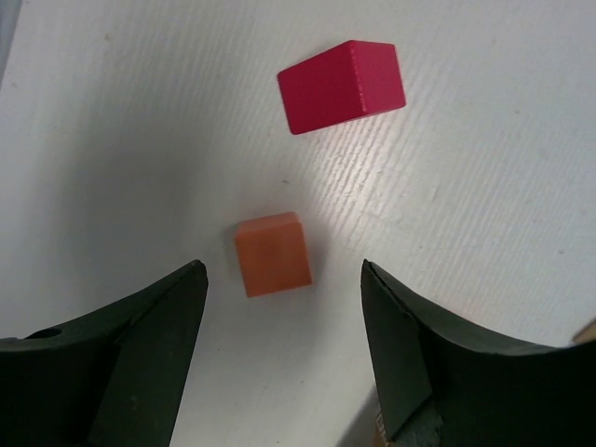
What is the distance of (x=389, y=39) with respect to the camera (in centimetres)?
17.2

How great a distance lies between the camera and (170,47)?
16.3 cm

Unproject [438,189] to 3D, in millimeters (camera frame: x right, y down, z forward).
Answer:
(72, -21, 188)

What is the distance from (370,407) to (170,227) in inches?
5.96

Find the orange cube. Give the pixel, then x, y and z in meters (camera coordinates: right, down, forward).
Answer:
(273, 252), at (-0.011, 0.010, 0.158)

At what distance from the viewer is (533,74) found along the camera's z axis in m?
0.181

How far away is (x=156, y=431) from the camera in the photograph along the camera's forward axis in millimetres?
99

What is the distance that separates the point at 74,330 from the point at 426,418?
0.253 ft

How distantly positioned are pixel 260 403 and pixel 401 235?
0.122 m

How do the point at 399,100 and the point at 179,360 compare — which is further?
the point at 399,100

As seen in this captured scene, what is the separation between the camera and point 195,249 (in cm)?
18.3

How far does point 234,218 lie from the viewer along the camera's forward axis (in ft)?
0.597

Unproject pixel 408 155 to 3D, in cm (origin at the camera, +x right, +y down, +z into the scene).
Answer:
(5.5, -3.7, 18.3)

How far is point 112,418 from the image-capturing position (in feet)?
0.248

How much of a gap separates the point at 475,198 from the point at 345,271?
78 mm

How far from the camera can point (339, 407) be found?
20.9 cm

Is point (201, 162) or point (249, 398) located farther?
point (249, 398)

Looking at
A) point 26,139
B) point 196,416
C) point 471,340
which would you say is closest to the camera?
point 471,340
